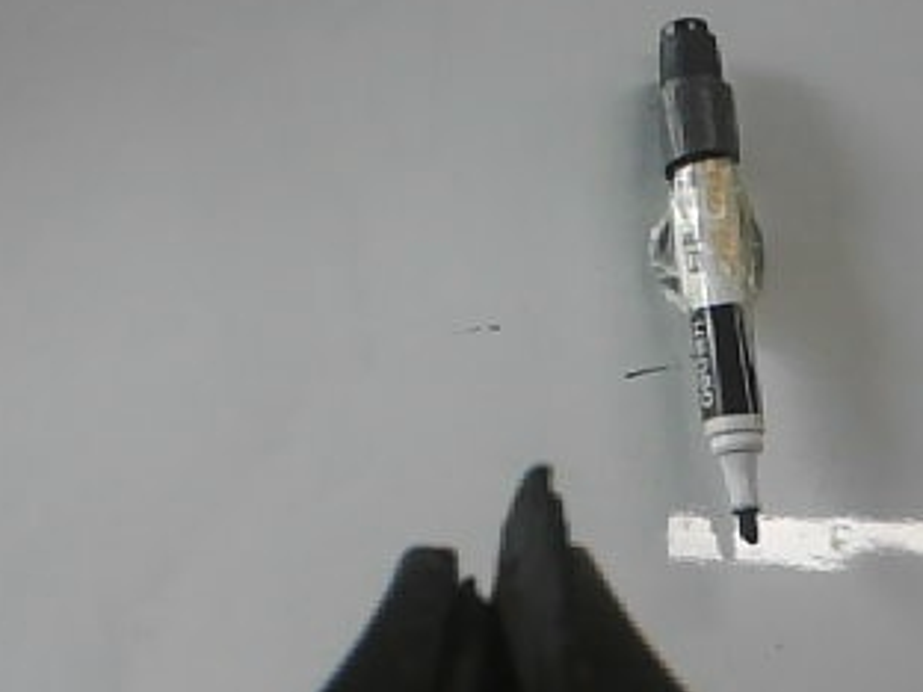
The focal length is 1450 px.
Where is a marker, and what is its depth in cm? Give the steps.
Location: (714, 229)
Opposite edges: (669, 24), (757, 480)
Span in the image = √((757 - 669)² + (480 - 24)²) = 464 px
True span ≈ 12.1 cm
Depth = focal length · true span / span in the image = 1450 · 12.1 / 464 = 37.8 cm
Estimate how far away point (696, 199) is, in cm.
37.0
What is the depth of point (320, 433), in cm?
38.3
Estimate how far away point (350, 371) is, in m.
0.39
